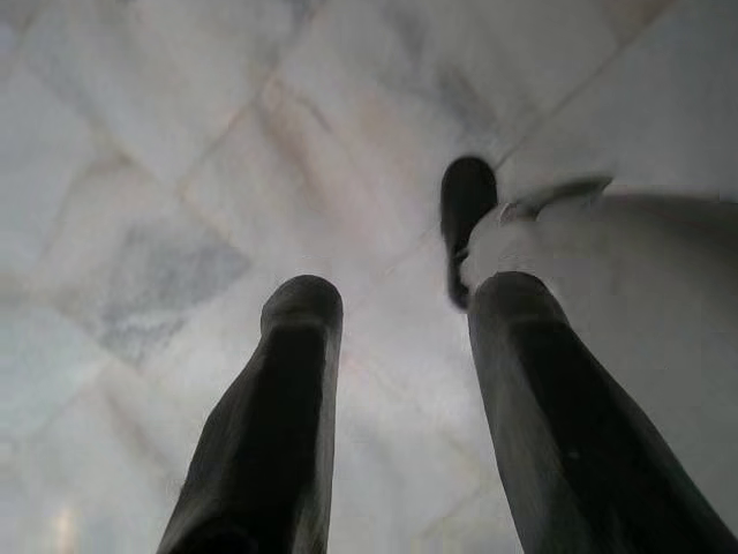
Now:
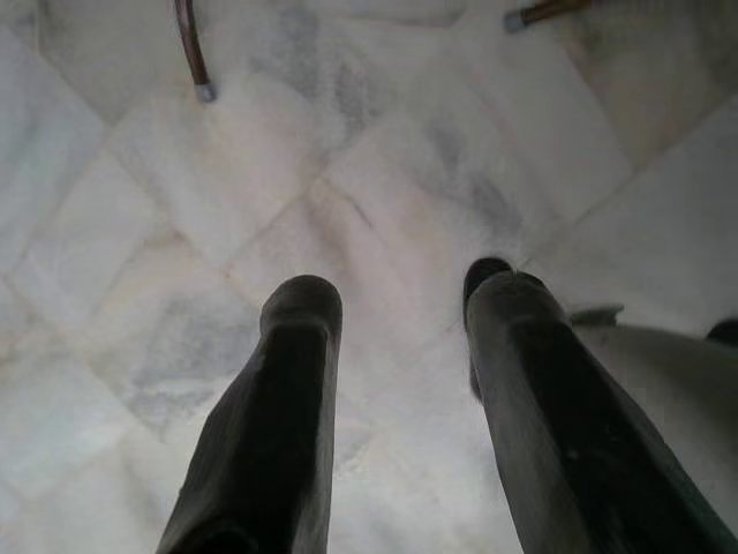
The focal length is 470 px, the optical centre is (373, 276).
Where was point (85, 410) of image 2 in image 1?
[58, 349]
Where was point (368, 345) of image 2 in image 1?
[339, 261]
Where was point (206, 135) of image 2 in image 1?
[135, 38]
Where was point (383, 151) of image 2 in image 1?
[337, 43]
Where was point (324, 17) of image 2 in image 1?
out of view
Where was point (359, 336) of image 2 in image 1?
[329, 252]
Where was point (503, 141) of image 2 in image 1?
[471, 20]
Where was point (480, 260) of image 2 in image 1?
[455, 161]
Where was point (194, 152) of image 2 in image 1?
[124, 60]
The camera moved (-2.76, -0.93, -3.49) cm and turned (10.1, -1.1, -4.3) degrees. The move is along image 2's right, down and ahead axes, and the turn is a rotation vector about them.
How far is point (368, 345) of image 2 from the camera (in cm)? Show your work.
Same point in image 1: (339, 261)
Lens distortion: small
Corrected for the turn = (339, 261) rotated by (-10.1, 1.1, 4.3) degrees = (346, 342)
Parallax in x = 346 - 368 = -22 px
Pixels from centre = 346 - 373 = -27 px
Depth = (focal length · move right - pixels from centre · move ahead) / parallax = (470 · (-2.76) - (-27) · (-3.49)) / (-22) = (-1297.2 - 94.23) / (-22) = -1391.43 / (-22) = 63.2 cm
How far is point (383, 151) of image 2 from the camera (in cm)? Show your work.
Same point in image 1: (337, 43)
Lens distortion: small
Corrected for the turn = (337, 43) rotated by (-10.1, 1.1, 4.3) degrees = (362, 137)
Parallax in x = 362 - 383 = -21 px
Pixels from centre = 362 - 373 = -11 px
Depth = (focal length · move right - pixels from centre · move ahead) / parallax = (470 · (-2.76) - (-11) · (-3.49)) / (-21) = (-1297.2 - 38.39) / (-21) = -1335.59 / (-21) = 63.6 cm
